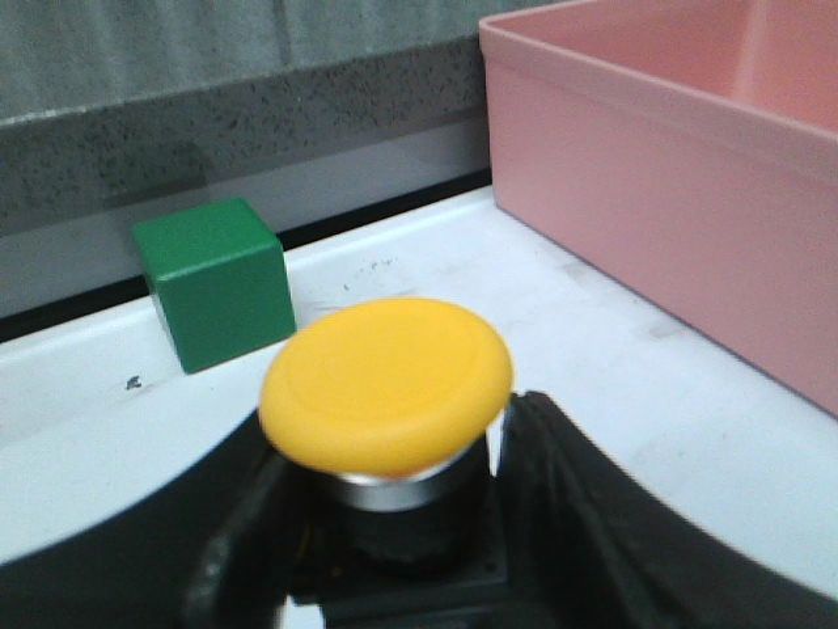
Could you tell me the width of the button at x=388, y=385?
3.6 cm
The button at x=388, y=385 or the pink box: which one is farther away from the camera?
the pink box
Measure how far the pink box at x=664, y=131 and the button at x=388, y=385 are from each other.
19.7 cm
